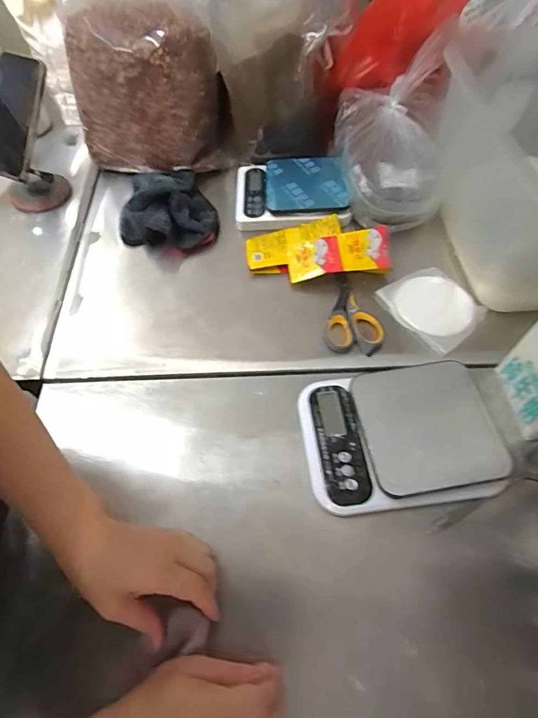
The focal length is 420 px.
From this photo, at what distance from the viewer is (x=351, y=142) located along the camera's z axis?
604 mm

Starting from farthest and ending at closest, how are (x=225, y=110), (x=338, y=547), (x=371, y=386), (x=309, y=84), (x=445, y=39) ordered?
(x=225, y=110)
(x=309, y=84)
(x=445, y=39)
(x=371, y=386)
(x=338, y=547)

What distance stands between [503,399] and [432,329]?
115mm

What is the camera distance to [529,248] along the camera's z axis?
0.446m

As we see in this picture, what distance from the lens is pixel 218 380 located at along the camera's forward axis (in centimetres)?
51.0

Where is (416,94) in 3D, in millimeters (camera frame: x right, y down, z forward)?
(216, -387, 610)

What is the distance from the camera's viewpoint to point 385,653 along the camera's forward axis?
0.368 m

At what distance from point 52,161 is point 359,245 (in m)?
0.617

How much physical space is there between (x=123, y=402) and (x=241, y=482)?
0.566ft

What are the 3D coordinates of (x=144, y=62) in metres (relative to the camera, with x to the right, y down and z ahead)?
(-0.172, -0.407, 0.574)

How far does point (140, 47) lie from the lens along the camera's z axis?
0.561 meters

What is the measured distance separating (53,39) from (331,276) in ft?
2.211

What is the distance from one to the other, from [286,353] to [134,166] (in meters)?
0.420

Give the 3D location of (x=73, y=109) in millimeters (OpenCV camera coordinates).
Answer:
(-365, -464, 777)

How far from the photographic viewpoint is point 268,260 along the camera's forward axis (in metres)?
0.588

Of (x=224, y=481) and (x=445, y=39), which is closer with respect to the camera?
(x=224, y=481)

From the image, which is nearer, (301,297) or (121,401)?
(121,401)

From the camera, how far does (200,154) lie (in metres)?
0.672

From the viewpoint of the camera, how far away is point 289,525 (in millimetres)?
428

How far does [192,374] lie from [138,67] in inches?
17.23

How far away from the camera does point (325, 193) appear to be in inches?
24.48

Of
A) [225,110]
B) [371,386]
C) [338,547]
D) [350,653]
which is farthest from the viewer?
[225,110]

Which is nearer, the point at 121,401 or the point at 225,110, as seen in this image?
the point at 121,401
